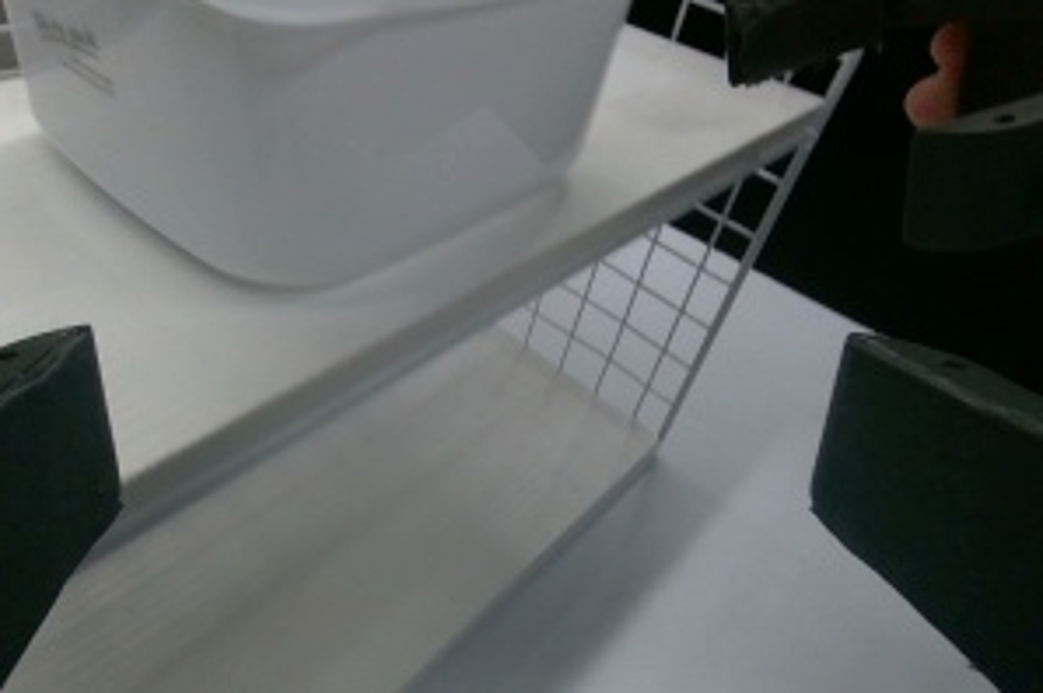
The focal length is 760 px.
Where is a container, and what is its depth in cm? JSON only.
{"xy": [320, 99], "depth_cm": 12.8}
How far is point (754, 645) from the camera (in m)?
0.339
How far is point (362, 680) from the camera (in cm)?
28.9
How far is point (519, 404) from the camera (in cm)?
41.2
